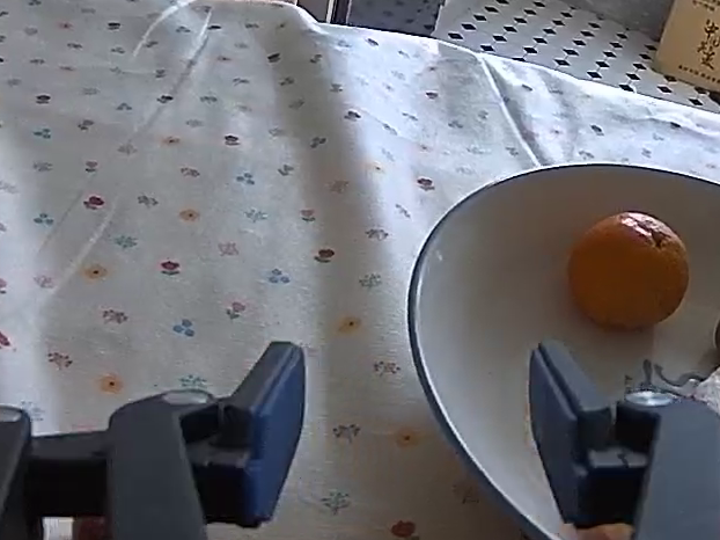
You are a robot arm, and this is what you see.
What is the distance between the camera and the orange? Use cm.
28.2

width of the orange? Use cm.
4.2

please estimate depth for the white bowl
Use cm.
27.4

